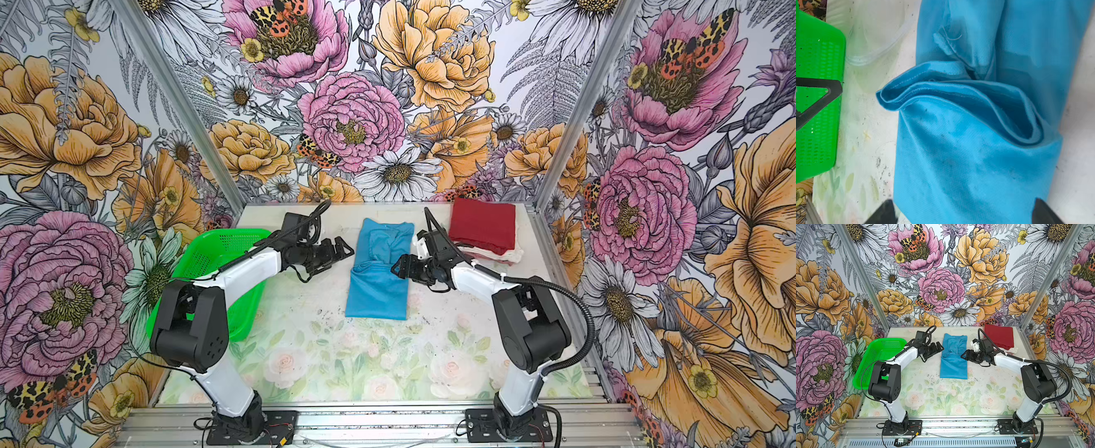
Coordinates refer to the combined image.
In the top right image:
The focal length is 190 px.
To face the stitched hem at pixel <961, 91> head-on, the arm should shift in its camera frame up.
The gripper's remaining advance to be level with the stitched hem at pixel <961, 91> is 8 centimetres.
